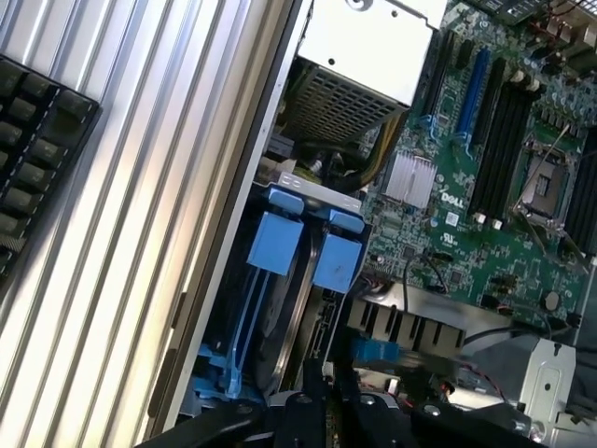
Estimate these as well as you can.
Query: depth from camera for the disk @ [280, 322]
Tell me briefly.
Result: That's 191 millimeters.
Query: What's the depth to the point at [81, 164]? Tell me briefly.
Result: 292 millimeters from the camera.
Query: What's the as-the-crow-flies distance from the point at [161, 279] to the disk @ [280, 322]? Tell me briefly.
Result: Roughly 162 millimeters.
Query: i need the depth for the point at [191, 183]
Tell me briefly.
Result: 316 millimeters or so.
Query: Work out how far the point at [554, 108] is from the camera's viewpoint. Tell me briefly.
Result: About 385 millimeters.
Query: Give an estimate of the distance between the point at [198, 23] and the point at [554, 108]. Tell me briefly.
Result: About 368 millimeters, straight-line.
